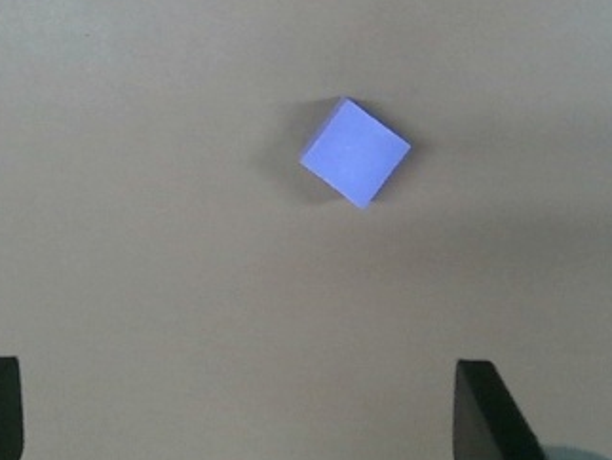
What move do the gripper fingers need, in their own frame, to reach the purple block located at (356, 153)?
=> right: 0.064 meters, then up: 0.007 meters, then forward: 0.388 meters
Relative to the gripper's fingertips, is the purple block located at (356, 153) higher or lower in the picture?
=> higher
